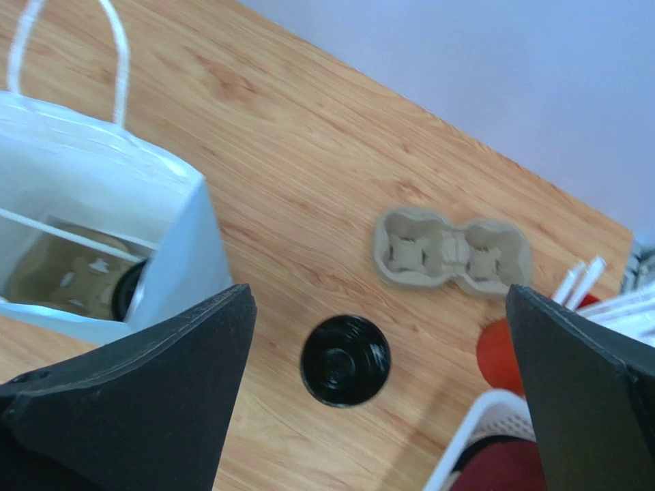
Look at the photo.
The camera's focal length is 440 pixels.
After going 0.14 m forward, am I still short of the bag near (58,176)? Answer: yes
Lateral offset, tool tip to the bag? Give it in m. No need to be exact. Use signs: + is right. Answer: -0.30
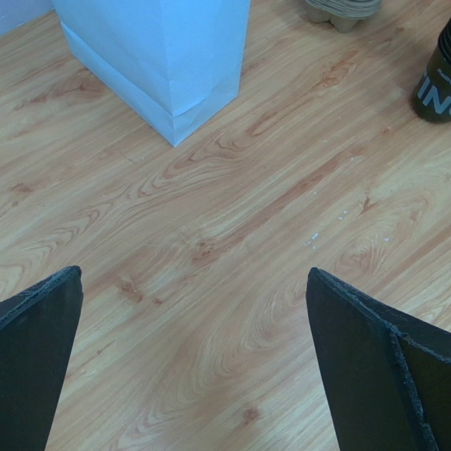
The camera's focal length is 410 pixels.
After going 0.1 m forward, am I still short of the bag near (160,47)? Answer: yes
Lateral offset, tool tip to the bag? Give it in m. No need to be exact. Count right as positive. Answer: -0.03
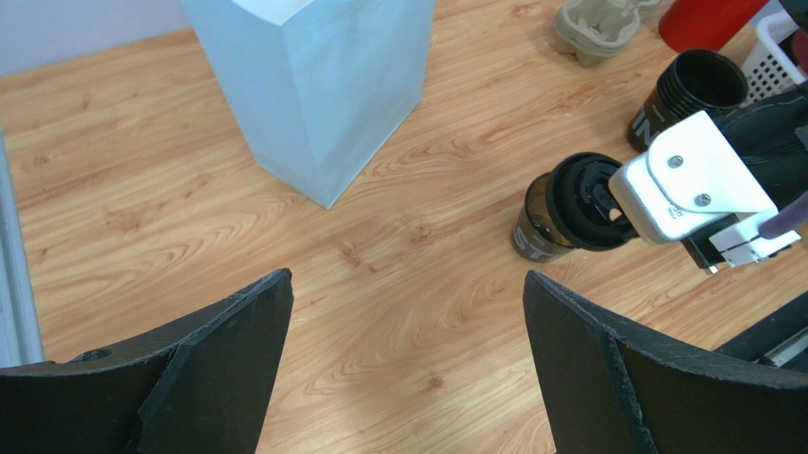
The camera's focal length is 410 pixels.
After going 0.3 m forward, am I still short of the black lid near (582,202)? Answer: no
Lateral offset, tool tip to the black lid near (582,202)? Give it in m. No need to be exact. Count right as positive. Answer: 0.14
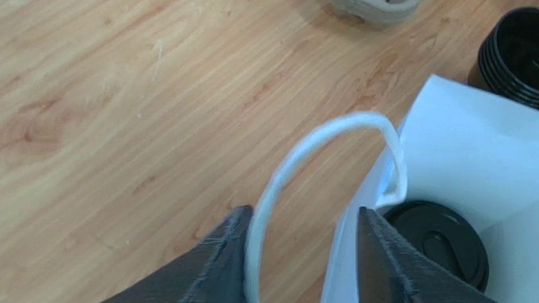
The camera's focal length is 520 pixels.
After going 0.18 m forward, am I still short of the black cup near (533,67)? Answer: yes
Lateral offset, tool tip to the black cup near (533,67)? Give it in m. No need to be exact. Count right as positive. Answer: 0.22
